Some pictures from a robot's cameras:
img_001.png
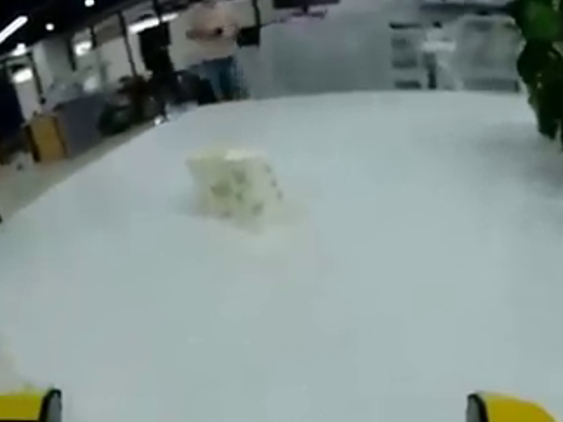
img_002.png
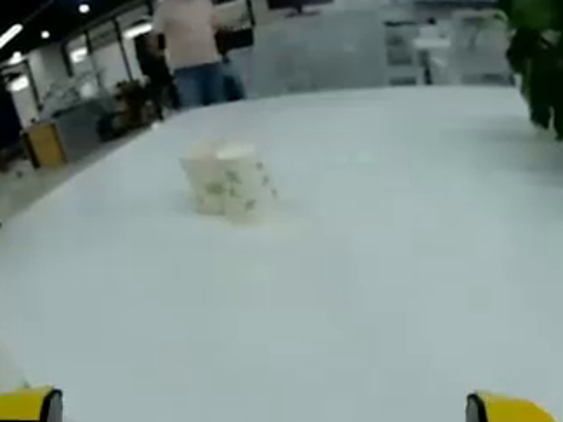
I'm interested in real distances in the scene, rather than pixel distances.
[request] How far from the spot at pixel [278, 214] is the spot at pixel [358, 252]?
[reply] 128 millimeters or so.
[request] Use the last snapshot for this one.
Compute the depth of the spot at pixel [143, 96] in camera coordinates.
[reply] The depth is 5556 millimeters.
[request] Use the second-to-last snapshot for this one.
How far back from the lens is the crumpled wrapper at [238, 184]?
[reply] It's about 400 millimeters away.
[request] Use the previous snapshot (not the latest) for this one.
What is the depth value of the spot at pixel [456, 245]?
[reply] About 326 millimeters from the camera.
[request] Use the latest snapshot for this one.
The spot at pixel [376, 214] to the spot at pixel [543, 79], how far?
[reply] About 294 millimeters.
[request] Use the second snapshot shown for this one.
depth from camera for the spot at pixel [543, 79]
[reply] Close to 363 millimeters.
